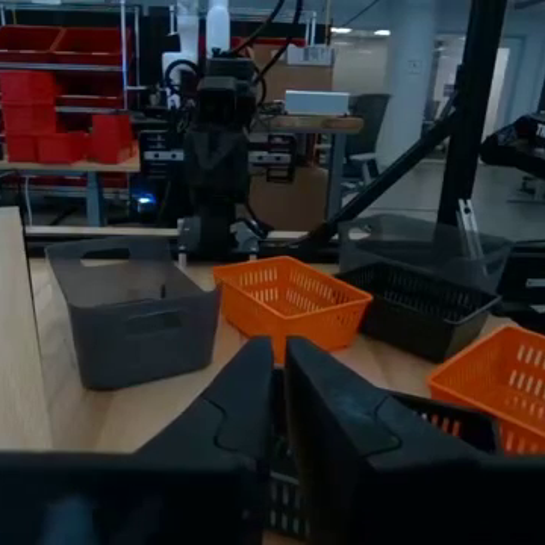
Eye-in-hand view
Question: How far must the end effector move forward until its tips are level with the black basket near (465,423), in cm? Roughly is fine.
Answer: About 18 cm.

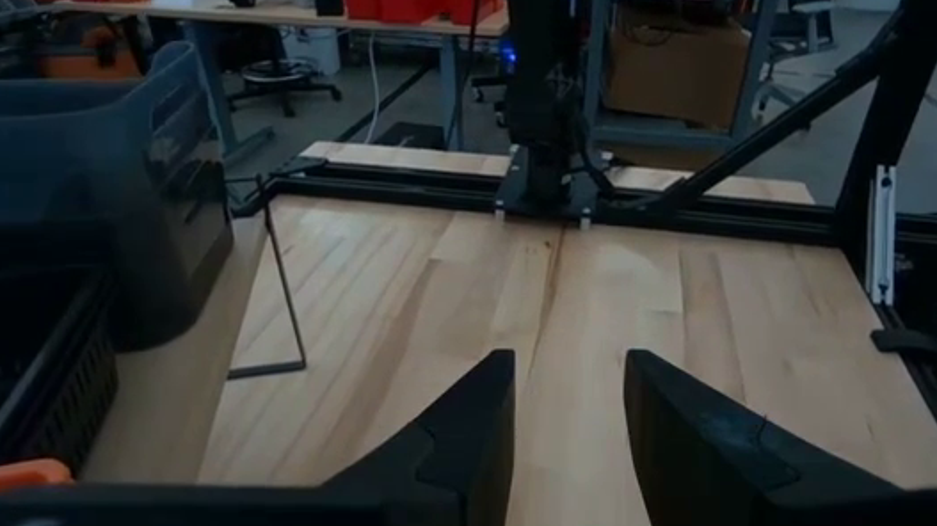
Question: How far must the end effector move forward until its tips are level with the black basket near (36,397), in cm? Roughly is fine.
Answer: About 7 cm.

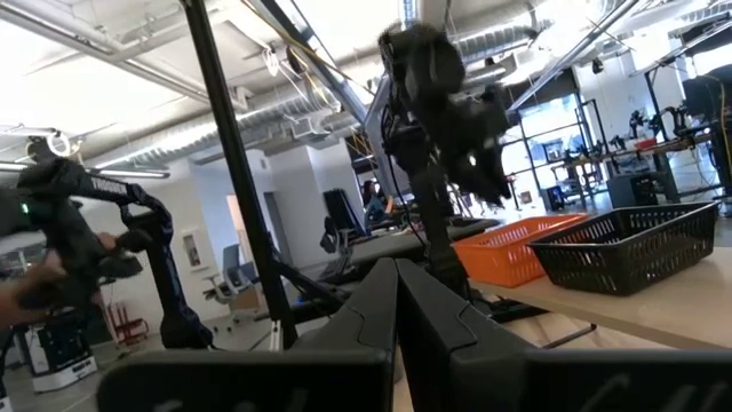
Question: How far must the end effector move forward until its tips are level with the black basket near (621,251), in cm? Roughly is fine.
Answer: About 20 cm.

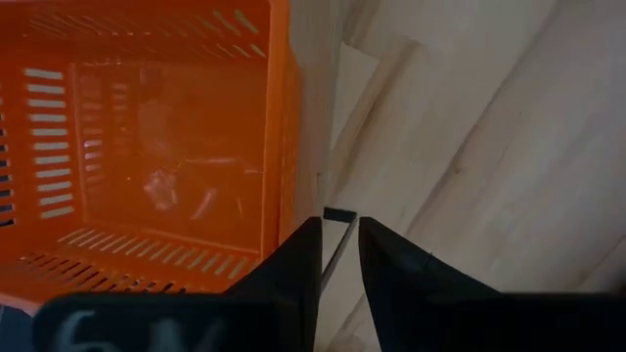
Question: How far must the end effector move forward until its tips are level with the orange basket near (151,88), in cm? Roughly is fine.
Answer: About 14 cm.

